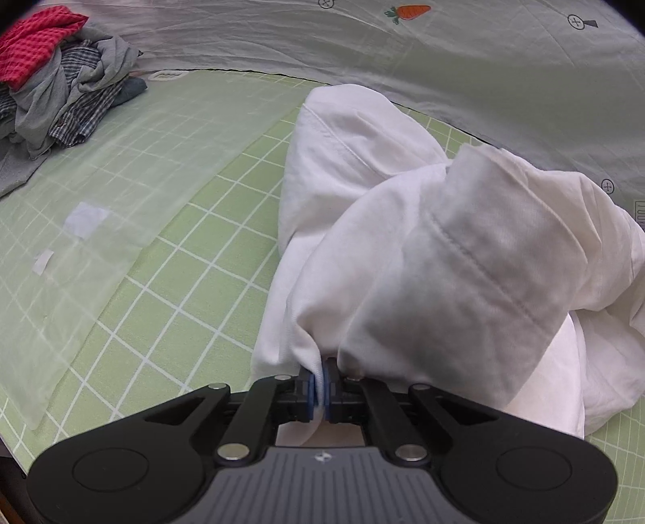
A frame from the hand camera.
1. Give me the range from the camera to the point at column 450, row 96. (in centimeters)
39.4 centimeters
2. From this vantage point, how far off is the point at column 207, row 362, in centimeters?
19.5 centimeters
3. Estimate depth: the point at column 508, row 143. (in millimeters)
403 millimeters
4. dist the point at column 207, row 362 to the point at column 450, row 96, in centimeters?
51.9 centimeters
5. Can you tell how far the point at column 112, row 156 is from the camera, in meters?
0.290 meters
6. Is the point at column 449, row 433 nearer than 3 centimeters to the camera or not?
No
